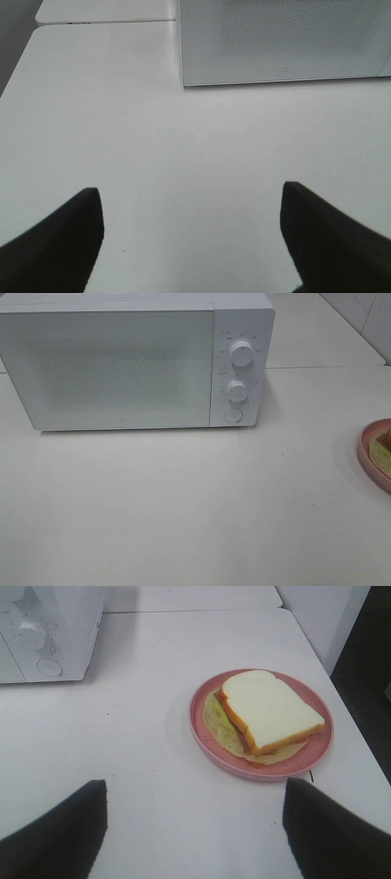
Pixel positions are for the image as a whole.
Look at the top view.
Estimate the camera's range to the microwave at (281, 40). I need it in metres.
around 0.472 metres
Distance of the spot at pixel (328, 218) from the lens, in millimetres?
around 90 millimetres
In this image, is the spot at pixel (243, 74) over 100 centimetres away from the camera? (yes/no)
no
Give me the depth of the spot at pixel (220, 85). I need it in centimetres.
around 54.7 centimetres
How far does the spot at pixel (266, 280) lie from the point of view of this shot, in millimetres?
around 332 millimetres
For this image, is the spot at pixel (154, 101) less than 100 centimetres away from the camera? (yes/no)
yes
